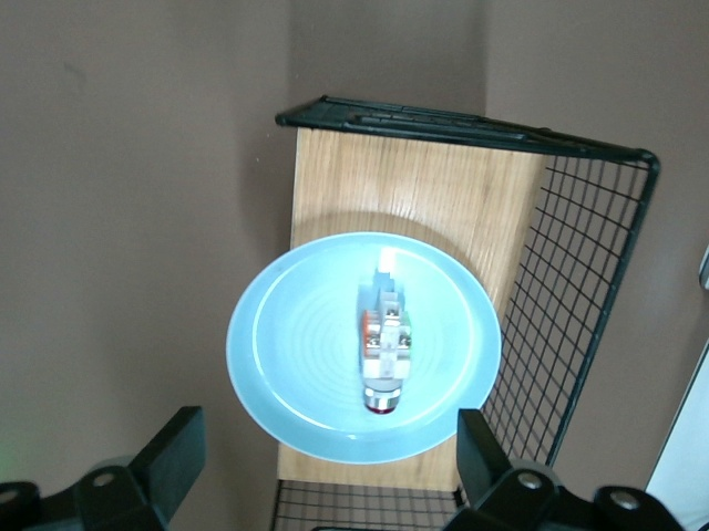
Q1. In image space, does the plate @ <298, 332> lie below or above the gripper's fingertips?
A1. above

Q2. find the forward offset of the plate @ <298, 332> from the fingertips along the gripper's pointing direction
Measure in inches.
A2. approximately 5.5 in

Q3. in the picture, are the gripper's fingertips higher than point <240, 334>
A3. no

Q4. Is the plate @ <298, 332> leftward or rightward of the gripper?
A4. left

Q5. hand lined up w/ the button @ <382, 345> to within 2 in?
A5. yes

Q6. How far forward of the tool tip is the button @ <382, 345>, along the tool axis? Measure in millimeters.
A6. approximately 102 mm

